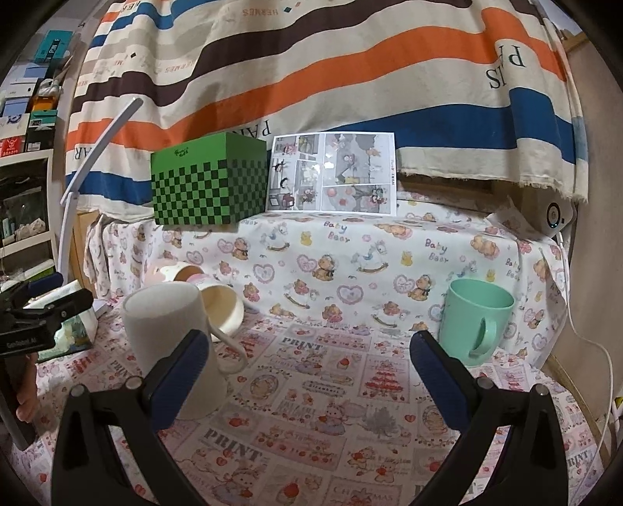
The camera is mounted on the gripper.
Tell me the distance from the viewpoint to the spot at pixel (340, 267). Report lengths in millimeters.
312 mm
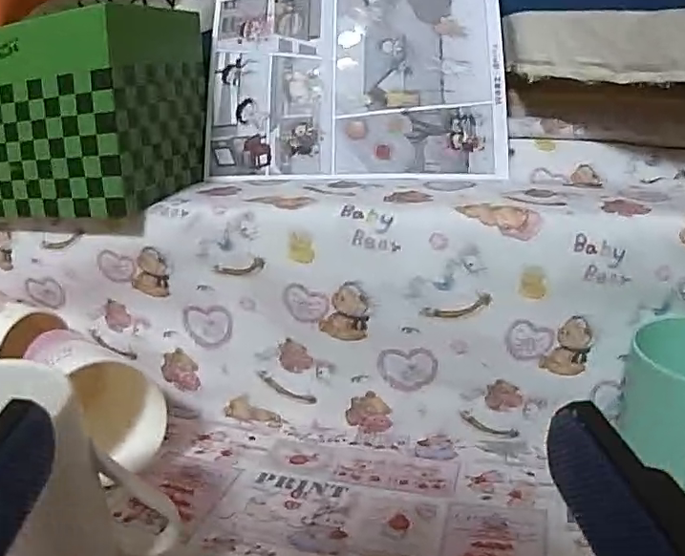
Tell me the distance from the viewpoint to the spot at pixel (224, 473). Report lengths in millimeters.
331 mm
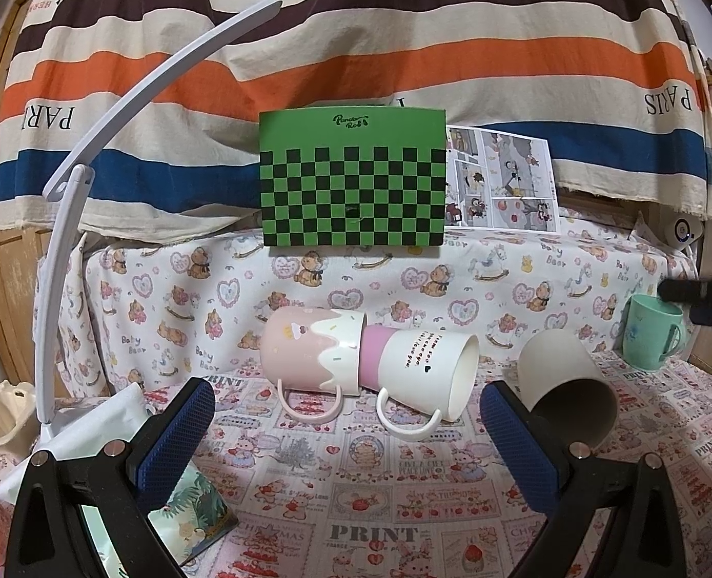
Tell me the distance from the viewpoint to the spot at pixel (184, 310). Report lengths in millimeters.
340 mm
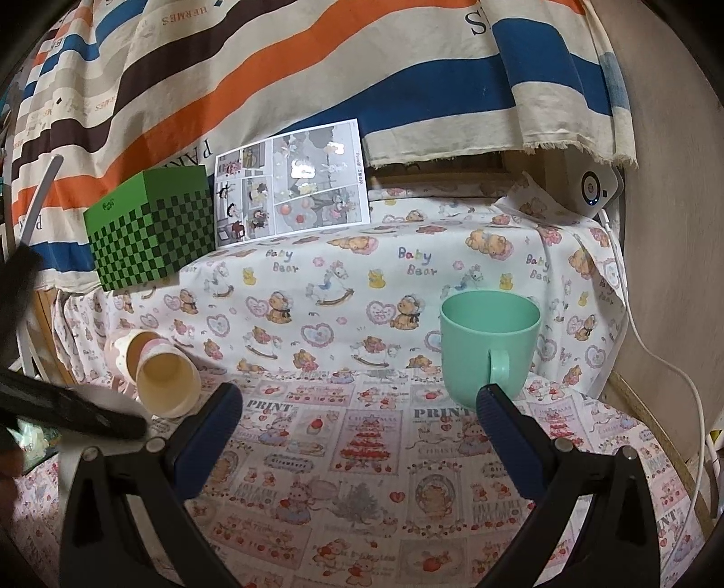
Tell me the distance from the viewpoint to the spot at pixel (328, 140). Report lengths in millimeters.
334 mm
